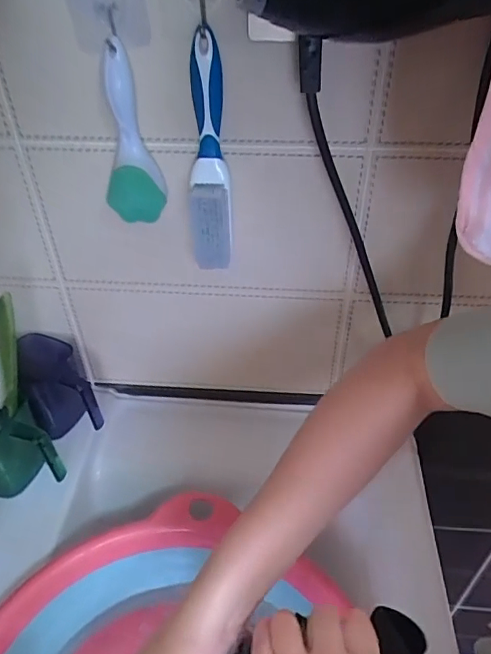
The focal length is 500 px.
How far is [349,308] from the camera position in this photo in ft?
1.703

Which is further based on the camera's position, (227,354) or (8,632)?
(227,354)

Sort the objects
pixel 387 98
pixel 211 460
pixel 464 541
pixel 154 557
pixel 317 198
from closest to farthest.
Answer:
pixel 387 98 → pixel 317 198 → pixel 154 557 → pixel 211 460 → pixel 464 541

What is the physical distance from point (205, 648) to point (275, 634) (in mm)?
43

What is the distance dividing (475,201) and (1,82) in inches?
14.67

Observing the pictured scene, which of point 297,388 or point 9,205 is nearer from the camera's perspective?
point 9,205

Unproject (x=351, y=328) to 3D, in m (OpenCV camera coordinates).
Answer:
(0.115, 0.001, 0.535)

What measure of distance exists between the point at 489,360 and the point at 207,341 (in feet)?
1.081

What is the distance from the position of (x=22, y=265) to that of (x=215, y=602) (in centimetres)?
38.4

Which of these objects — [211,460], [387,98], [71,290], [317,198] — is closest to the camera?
[387,98]

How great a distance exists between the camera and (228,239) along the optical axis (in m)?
0.437

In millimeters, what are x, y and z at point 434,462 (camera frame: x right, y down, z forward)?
(260, 187, 685)

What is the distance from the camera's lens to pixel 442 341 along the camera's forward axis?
13.08 inches

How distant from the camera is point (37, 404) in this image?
0.564 meters

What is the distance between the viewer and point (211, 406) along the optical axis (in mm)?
627

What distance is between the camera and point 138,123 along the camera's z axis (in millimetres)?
410

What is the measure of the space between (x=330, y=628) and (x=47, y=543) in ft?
1.194

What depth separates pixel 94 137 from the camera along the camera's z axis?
42.5 centimetres

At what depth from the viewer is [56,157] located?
17.20 inches

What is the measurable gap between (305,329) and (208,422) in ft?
0.581

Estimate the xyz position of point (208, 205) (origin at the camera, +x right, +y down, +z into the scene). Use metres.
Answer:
(-0.030, -0.100, 0.409)

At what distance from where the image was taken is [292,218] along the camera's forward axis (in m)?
0.459

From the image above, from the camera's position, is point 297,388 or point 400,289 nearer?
point 400,289
